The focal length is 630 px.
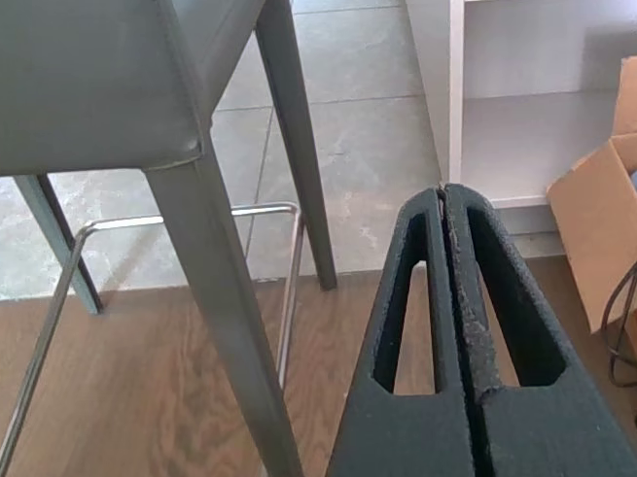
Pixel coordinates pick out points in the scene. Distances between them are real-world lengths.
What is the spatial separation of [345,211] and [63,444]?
23.52 inches

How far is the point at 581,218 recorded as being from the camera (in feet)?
2.78

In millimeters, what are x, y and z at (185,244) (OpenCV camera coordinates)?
(-92, 4, 457)

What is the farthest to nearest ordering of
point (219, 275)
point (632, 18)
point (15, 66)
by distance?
point (632, 18) → point (219, 275) → point (15, 66)

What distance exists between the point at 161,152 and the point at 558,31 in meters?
0.97

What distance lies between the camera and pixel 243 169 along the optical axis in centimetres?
134.9

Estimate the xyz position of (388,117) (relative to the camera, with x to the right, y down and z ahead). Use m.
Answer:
(0.165, -0.279, 1.430)

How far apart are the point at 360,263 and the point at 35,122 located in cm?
73.9

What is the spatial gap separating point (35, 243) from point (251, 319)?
0.89m

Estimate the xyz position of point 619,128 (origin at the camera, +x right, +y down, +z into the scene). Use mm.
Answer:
(444, -162, 875)

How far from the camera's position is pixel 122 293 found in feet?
3.65

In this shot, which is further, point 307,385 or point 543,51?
point 543,51

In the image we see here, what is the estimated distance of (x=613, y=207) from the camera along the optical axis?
2.634ft

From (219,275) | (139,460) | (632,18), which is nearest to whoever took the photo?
(219,275)

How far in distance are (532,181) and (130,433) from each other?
711 mm

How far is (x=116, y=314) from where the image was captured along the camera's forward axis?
1.08 meters

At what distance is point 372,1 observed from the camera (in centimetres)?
197.5

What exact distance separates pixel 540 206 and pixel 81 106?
84.6cm

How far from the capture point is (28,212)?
4.368 ft

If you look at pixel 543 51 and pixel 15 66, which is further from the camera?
pixel 543 51

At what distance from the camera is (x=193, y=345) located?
999 mm

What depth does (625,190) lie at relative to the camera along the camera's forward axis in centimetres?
79.7

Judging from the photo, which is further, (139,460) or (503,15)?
(503,15)
